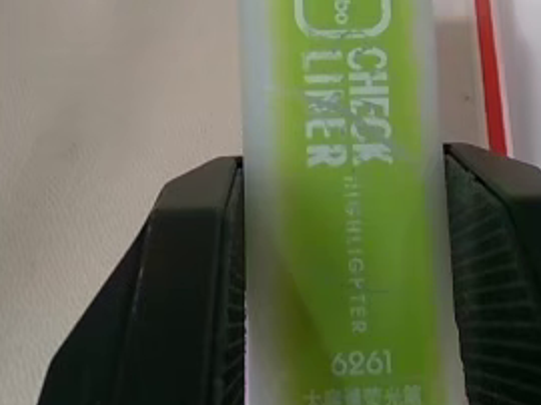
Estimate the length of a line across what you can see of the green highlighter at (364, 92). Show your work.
Actual size ≈ 2.2 cm
Edge pixels: (245, 101), (435, 88)
Size in the image = sqrt((435 - 245)^2 + (101 - 88)^2) = 190 px
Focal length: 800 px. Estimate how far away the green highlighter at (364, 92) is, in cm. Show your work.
Distance = focal length * actual size / size in the image = 800 * 2.2 / 190 = 9.3 cm
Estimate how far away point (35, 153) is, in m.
0.15
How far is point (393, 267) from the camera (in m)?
0.09
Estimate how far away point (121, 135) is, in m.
0.15
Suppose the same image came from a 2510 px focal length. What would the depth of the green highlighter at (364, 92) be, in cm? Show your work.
Distance = focal length * actual size / size in the image = 2510 * 2.2 / 190 = 29.1 cm
